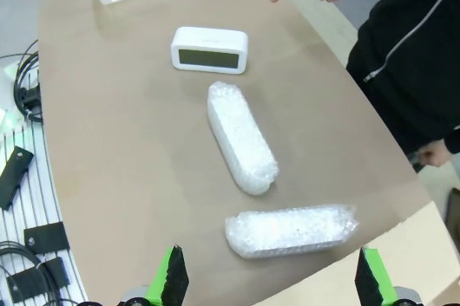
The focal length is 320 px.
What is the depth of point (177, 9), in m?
0.636
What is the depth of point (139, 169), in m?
0.483
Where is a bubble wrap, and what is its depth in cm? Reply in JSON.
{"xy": [246, 150], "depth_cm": 43.3}
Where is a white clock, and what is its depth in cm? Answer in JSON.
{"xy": [214, 50], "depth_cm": 51.9}
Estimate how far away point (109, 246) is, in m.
0.430
